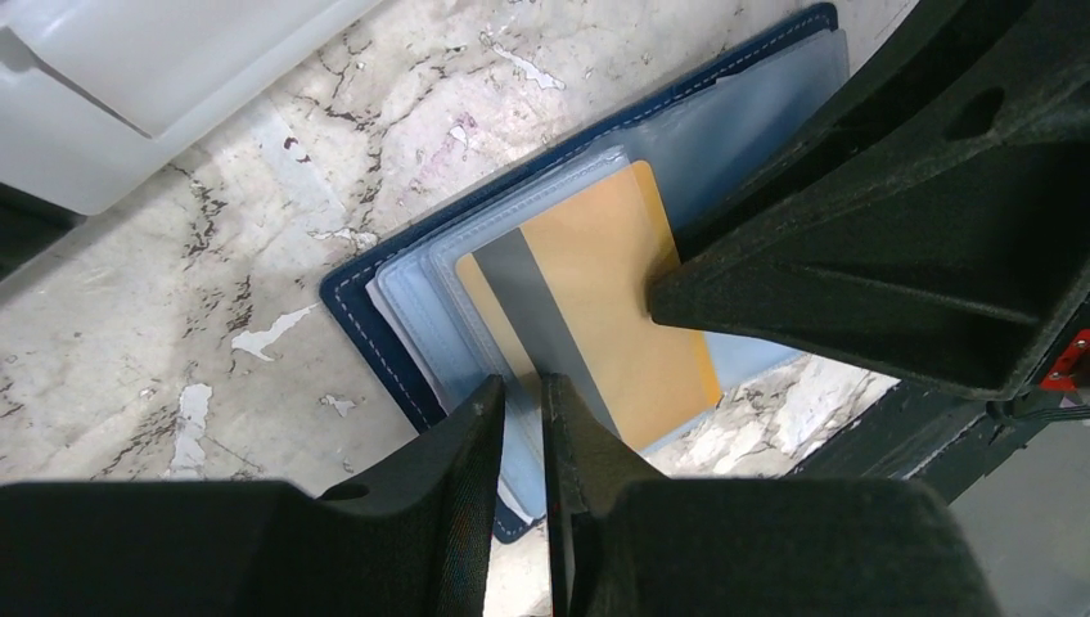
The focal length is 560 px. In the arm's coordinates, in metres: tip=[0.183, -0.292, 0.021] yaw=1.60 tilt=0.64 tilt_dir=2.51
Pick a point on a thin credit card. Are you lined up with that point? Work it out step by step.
Thin credit card: pixel (558, 277)
Going straight down, the gripper lands at: (521, 382)
Error right in the picture ~ 0.010 m
Error up in the picture ~ 0.030 m
Picture right, in the arm's axes = (cos(yaw), sin(yaw)) = (cos(1.60), sin(1.60)) = (-0.029, 1.000)
Picture up, in the arm's axes = (-sin(yaw), cos(yaw)) = (-1.000, -0.029)
Move = error right * picture right + error up * picture up = 0.010 * (-0.029, 1.000) + 0.030 * (-1.000, -0.029) = (-0.030, 0.009) m
Target = tip + move = (0.183, -0.292) + (-0.030, 0.009) = (0.153, -0.283) m
Length of the move = sqrt((-0.030)**2 + 0.009**2) = 0.031 m
Lined up (within 0.02 m)? 0.031 >= 0.02, so no
